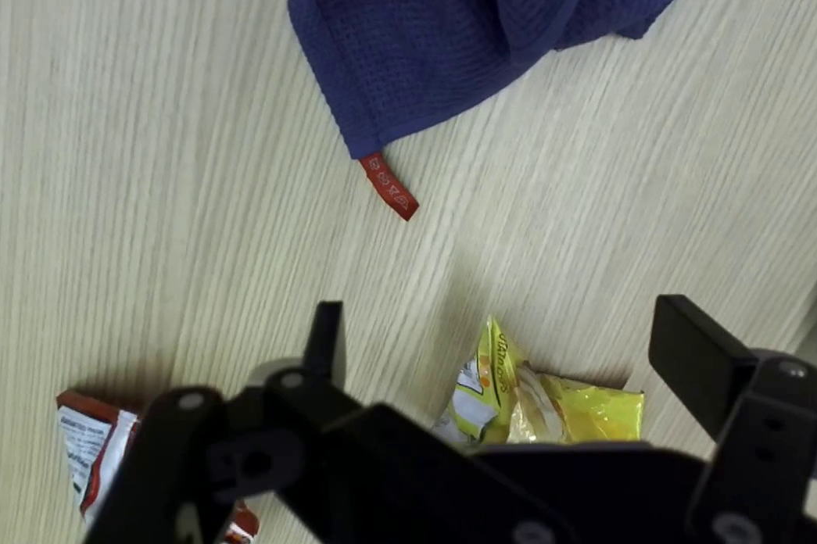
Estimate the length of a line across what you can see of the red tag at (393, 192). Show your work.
Physical span ~ 4.0 cm
Edges: (367, 156), (411, 216)
Span in pixels = sqrt((411 - 367)**2 + (216 - 156)**2) = 74 px
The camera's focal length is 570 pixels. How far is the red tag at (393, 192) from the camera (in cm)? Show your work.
Distance = focal length * physical span / span in pixels = 570 * 4.0 / 74 = 30.8 cm
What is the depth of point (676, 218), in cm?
31.3
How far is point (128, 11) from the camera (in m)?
0.281
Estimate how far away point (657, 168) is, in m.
0.304
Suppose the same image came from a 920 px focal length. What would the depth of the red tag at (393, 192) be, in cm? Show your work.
Distance = focal length * physical span / span in pixels = 920 * 4.0 / 74 = 49.7 cm
